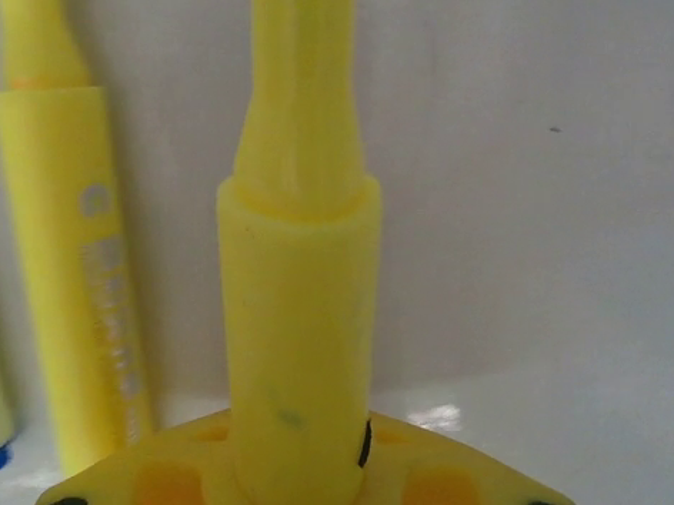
How far does the surface at 257,283 lie from the point of view of this shot? Roughly is fine. Reply in plain English.
Looks like 0.05 m.
the camera and the surface at 397,60 more than 0.2 m apart? Write 1 for yes and 0 for no.
0
Estimate the true distance between the surface at 397,60 and the surface at 24,171. Roughly is fine. Reply in plain English.
Close to 0.06 m.
How much further from the camera does the surface at 186,412 appear to be than the surface at 69,274? Roughly is fine. Reply in plain English.
0.02 m more distance.
Find the distance between the surface at 116,258 and the camera. Roughly is fine. Reply in plain English.
0.08 m, roughly.
dist the surface at 116,258 to the surface at 257,283? Roughly is fine. Reply in plain English.
Just about 0.04 m.
